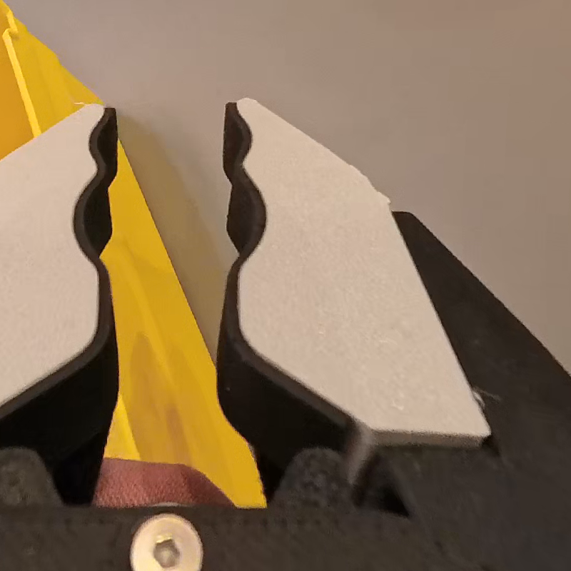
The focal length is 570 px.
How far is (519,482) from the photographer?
69 millimetres

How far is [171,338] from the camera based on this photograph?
0.242m

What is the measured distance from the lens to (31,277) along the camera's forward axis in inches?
3.04

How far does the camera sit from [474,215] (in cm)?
25.0

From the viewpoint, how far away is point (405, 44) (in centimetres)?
27.0

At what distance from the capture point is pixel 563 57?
0.245m
